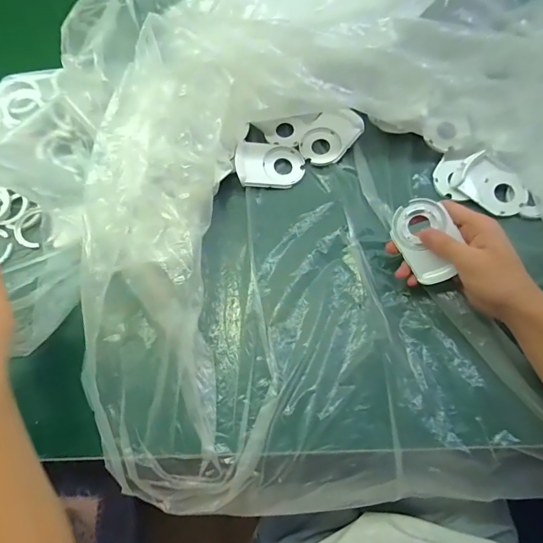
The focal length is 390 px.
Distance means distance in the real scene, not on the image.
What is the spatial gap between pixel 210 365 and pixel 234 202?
0.197 m

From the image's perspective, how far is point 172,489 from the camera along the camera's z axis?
374mm

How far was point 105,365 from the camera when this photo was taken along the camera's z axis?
0.387 m

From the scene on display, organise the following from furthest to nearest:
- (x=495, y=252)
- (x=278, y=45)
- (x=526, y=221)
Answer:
(x=526, y=221)
(x=278, y=45)
(x=495, y=252)

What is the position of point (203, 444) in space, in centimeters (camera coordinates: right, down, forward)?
(-6.4, 16.1, 36.3)

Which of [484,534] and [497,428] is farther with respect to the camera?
[484,534]

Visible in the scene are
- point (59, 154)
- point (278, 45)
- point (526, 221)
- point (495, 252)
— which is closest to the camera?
point (495, 252)

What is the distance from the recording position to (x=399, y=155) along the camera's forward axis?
0.477 metres

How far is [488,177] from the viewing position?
1.504 ft

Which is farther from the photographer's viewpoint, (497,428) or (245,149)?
(245,149)

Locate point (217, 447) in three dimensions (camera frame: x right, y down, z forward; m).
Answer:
(-0.050, 0.164, 0.363)

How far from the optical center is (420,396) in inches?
14.33

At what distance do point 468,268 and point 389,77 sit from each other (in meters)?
0.237

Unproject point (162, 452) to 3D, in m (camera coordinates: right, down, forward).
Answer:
(-0.101, 0.167, 0.362)

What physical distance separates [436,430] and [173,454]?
24.4cm

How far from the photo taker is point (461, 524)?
0.416m

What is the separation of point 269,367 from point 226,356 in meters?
0.046

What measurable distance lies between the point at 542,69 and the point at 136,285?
0.520m

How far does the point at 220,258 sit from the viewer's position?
440 mm

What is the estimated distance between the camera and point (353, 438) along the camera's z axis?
366mm

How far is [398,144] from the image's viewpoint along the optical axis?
0.479m

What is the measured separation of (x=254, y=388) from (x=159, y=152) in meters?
0.257

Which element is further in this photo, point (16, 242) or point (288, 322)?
point (16, 242)
